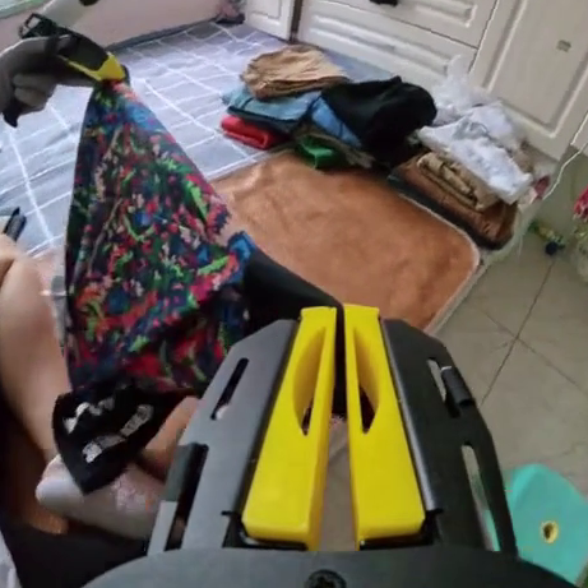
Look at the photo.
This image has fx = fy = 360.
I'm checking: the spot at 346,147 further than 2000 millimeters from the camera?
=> No
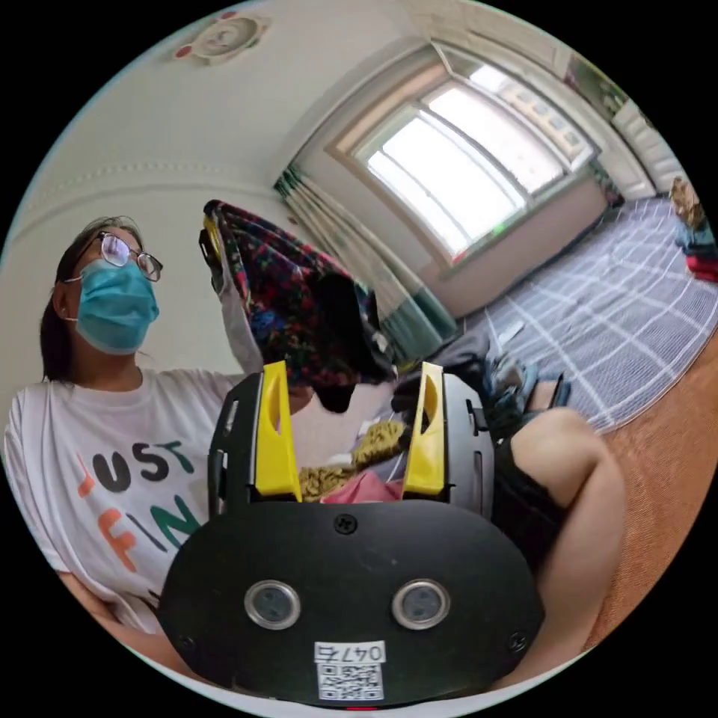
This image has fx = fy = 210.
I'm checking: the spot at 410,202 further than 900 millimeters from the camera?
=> Yes
